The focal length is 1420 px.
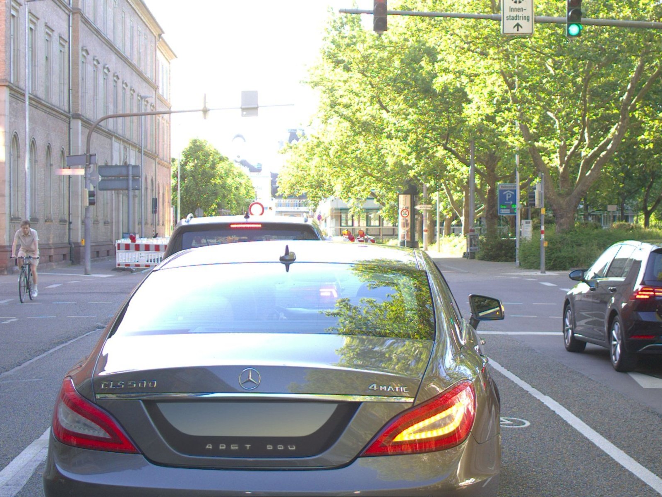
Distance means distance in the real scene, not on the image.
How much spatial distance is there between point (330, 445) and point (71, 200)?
49.9 m

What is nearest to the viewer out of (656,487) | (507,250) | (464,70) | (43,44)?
(656,487)

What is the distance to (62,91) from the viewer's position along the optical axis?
52.7 m

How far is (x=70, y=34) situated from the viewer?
53849 millimetres

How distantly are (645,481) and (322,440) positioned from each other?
406 cm

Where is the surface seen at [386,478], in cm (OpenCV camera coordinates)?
(20, 82, 507)

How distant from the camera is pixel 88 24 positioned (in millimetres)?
56466

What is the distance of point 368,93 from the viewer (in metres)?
71.8

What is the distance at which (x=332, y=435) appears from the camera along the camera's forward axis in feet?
16.6

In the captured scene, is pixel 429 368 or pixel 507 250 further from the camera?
pixel 507 250

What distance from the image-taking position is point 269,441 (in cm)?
510

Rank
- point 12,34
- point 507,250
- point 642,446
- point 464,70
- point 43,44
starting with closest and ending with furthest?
point 642,446
point 12,34
point 43,44
point 464,70
point 507,250

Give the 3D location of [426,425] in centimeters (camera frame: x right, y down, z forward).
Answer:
(35, 64, 516)

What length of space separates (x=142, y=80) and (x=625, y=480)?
66326 mm

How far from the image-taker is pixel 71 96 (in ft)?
177

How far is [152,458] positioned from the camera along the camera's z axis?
16.9ft

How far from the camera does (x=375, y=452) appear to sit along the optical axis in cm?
510

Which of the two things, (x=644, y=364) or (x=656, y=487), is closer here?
(x=656, y=487)

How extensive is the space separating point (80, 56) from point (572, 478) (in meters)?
49.3

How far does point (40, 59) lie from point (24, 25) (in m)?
1.42

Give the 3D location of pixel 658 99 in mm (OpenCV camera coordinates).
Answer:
(13639, -6162, 59316)

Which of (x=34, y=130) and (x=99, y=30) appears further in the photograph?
(x=99, y=30)

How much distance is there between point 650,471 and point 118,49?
57992mm
